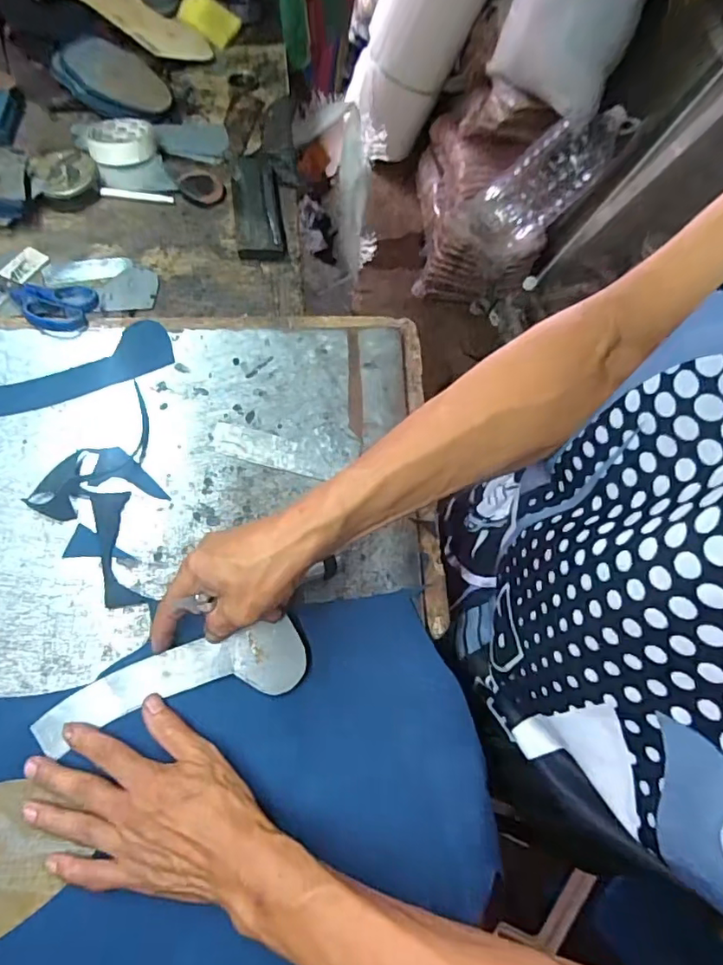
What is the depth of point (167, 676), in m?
0.408
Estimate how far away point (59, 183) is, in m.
0.623
